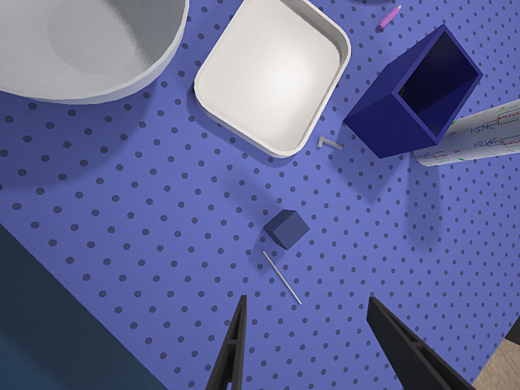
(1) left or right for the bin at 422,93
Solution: right
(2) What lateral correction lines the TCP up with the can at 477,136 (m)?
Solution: 0.213 m to the right
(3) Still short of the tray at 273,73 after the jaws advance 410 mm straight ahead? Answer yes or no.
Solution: no
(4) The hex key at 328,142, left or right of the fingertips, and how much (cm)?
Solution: 6.3 cm to the right
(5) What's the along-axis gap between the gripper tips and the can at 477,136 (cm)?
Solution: 15.2 cm
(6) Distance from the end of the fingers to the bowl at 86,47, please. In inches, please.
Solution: 11.9 in
